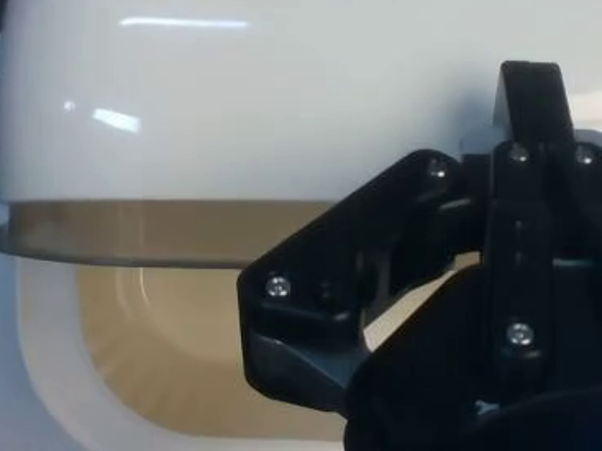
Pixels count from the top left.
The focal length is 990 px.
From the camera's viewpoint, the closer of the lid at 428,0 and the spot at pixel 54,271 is the lid at 428,0.
